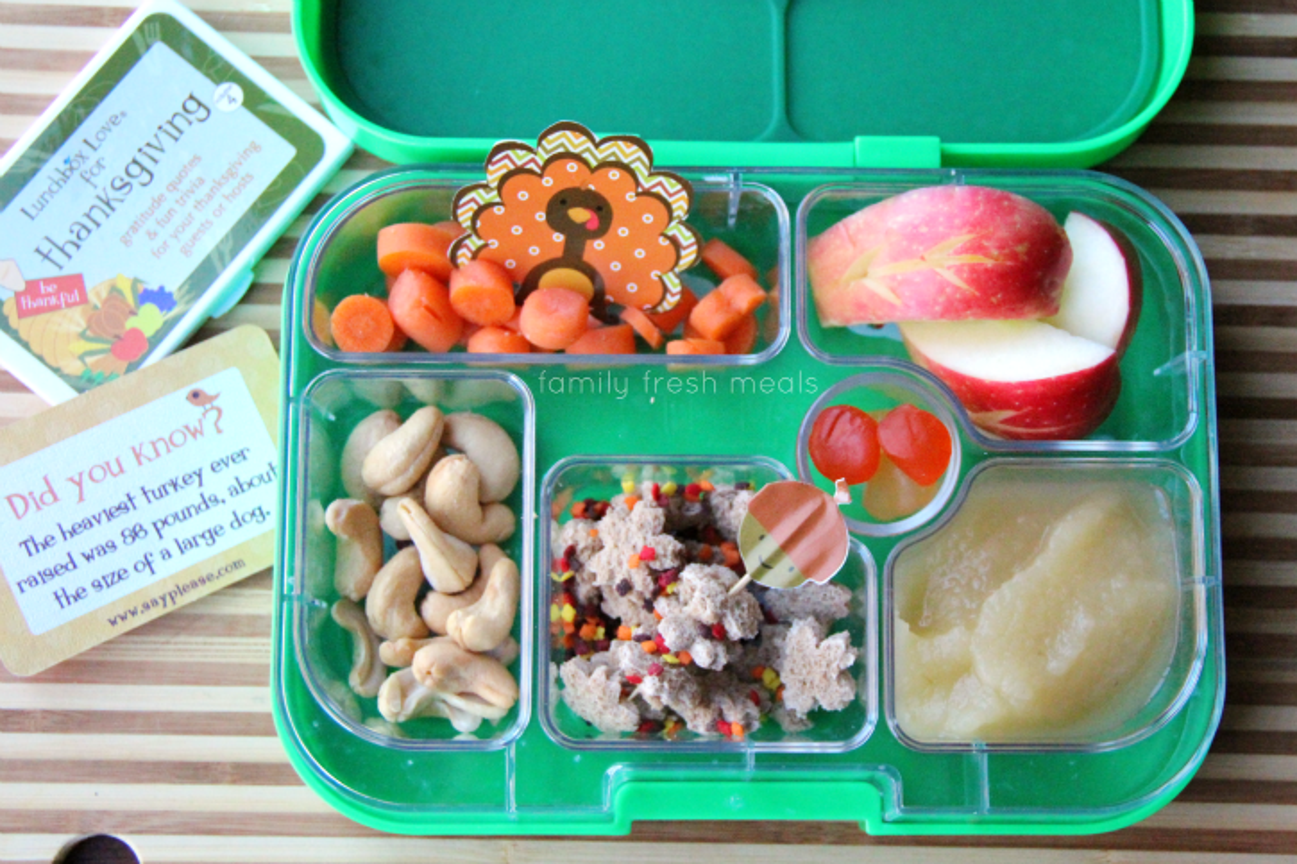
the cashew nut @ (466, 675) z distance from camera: 28.7 centimetres.
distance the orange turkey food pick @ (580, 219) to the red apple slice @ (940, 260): 8.3 centimetres.
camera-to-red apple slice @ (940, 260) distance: 29.7 centimetres.
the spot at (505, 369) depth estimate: 30.6 centimetres.
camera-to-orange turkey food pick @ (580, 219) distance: 29.2 centimetres.
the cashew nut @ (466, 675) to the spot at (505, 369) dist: 7.2 centimetres.
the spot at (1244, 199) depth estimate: 33.6 centimetres.
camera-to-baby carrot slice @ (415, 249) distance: 30.3 centimetres.
